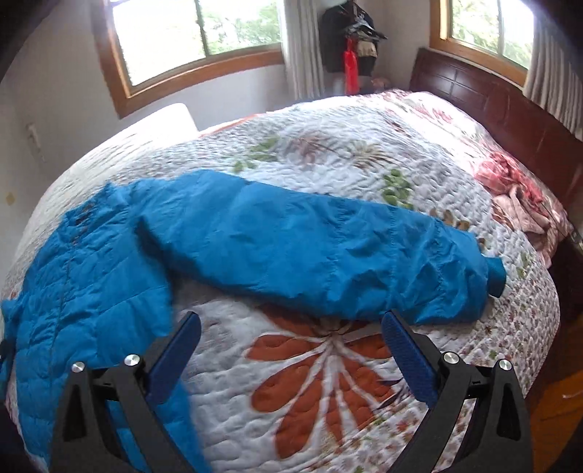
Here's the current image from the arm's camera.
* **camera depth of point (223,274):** 201 mm
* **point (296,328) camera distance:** 203 mm
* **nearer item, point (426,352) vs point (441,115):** Point (426,352)
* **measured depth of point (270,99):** 1661 mm
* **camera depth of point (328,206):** 270 mm
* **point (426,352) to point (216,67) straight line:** 2032 mm
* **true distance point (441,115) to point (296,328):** 1776 mm
